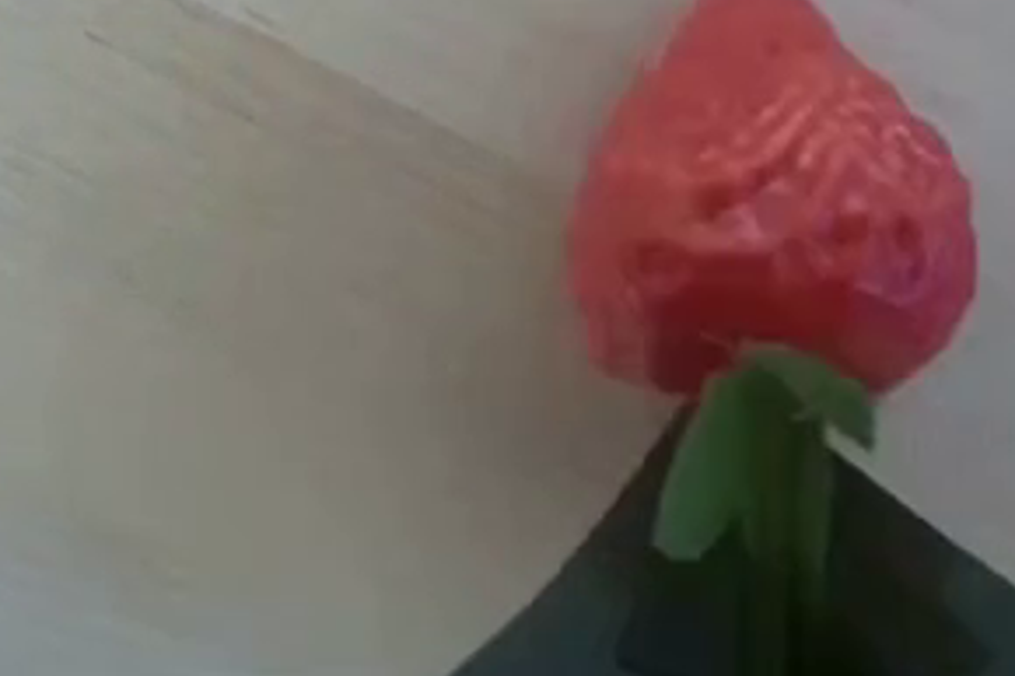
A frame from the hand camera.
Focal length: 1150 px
Query: Teleop here, how wide is the red strawberry so I can set the jaws? I need it in mm.
Result: 32
Query: Give me the depth of the red strawberry. I need it in mm.
Result: 84
